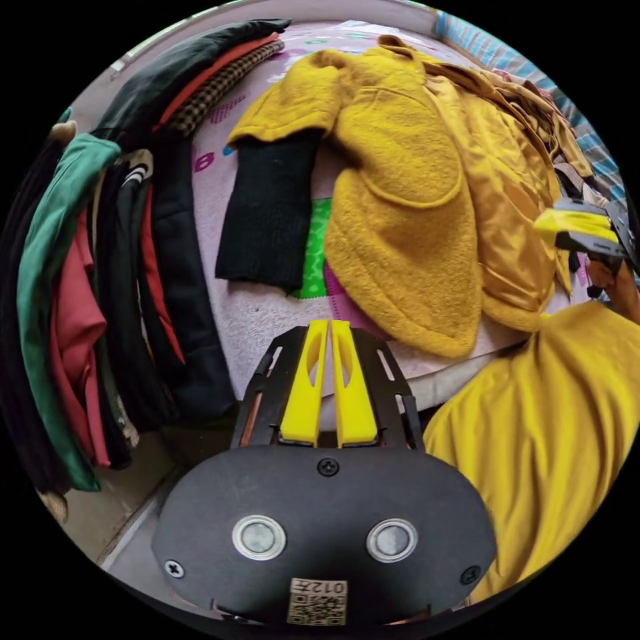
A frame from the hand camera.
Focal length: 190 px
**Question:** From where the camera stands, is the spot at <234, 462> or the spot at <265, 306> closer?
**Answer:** spot at <234, 462>

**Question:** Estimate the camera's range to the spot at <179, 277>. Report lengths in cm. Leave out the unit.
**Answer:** 21.6

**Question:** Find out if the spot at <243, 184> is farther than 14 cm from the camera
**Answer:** Yes

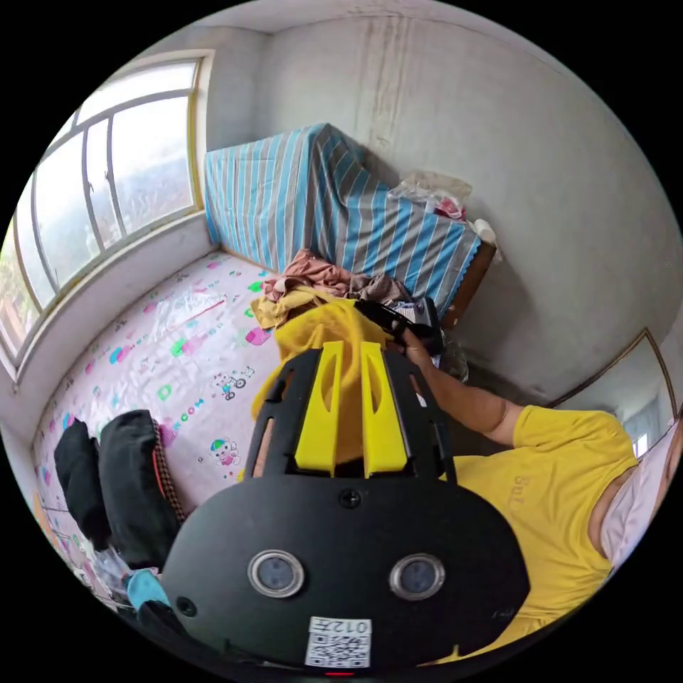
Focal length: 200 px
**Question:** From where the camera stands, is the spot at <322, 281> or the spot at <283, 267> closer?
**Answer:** spot at <322, 281>

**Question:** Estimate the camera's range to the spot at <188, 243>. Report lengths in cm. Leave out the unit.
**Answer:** 141.4

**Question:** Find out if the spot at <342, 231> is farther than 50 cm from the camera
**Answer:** Yes

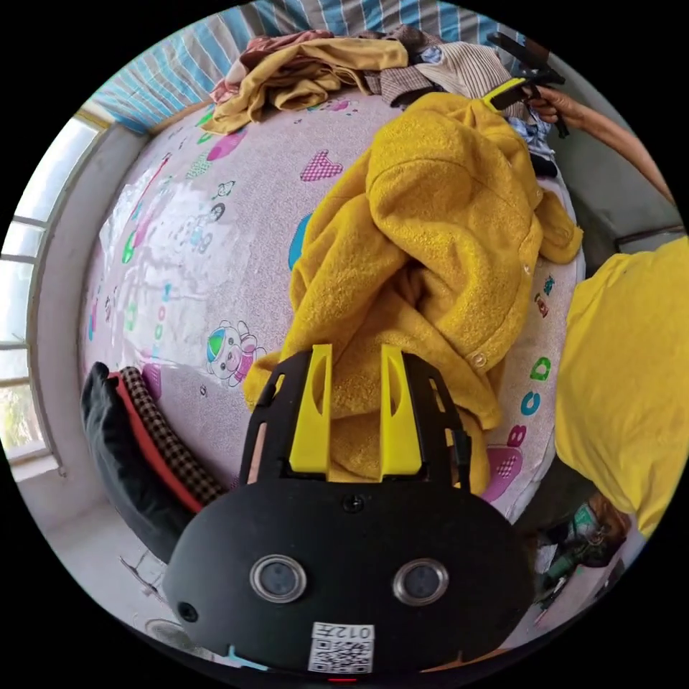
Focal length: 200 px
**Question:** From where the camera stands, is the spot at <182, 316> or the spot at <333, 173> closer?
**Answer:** spot at <333, 173>

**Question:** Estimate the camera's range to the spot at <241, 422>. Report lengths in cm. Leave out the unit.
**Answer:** 34.2

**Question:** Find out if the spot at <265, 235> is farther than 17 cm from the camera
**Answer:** Yes

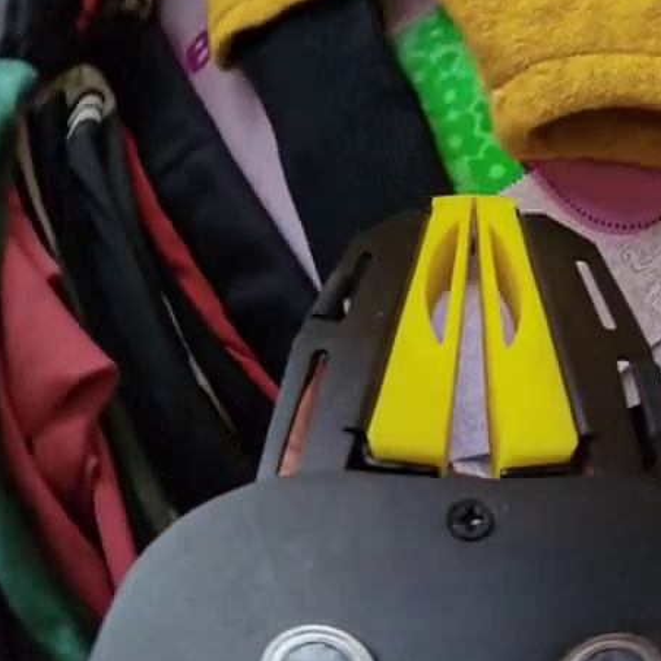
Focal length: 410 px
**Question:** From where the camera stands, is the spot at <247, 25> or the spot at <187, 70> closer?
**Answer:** spot at <247, 25>

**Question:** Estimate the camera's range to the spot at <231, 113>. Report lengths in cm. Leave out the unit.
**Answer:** 31.9

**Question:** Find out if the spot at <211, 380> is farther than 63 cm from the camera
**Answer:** No

